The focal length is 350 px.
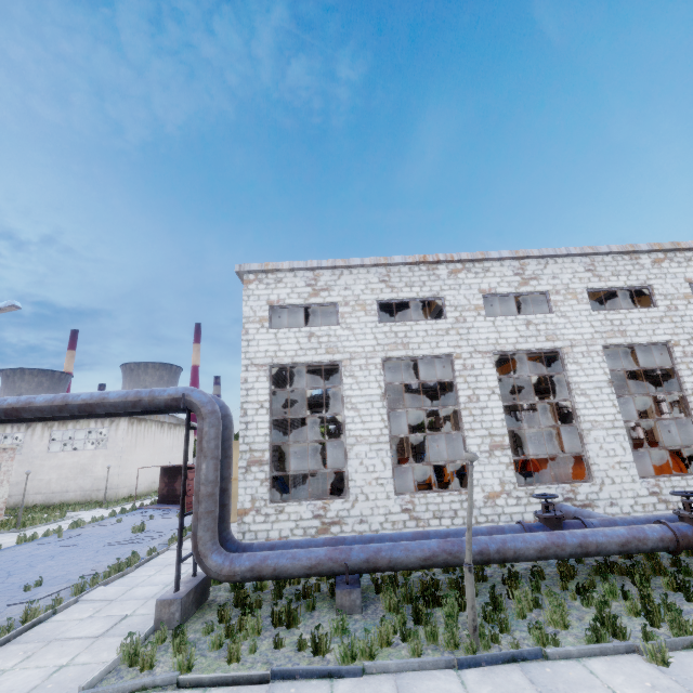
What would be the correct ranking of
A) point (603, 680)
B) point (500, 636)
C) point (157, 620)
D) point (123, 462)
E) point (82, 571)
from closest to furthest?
point (603, 680) → point (500, 636) → point (157, 620) → point (82, 571) → point (123, 462)

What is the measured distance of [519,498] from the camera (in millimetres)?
12461

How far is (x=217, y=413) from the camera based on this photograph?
902 centimetres

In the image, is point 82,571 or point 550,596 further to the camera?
point 82,571

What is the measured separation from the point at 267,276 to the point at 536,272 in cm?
1163

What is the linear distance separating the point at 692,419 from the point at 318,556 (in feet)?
49.9

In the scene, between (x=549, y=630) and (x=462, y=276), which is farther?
(x=462, y=276)

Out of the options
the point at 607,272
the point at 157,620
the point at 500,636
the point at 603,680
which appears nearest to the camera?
the point at 603,680

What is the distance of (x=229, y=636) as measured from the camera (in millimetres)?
7004

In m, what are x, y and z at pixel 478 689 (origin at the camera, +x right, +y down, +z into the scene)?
(1.94, 5.06, 5.12)

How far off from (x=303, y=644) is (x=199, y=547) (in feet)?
10.4

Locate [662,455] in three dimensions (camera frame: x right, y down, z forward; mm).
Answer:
(14589, 5030, 16016)

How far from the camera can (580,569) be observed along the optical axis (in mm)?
9430

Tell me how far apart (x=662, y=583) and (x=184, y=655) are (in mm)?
10130

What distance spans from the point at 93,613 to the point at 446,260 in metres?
16.1

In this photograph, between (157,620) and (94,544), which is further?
(94,544)

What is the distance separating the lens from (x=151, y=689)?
5578 mm

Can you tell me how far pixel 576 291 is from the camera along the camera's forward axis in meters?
14.8

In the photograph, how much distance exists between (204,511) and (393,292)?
34.4 feet

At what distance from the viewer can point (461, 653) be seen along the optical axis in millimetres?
6008

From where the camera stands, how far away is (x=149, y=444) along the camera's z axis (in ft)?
125

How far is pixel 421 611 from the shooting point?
7086mm

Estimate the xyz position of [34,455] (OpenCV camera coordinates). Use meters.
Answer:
(-29.64, 10.32, 32.88)
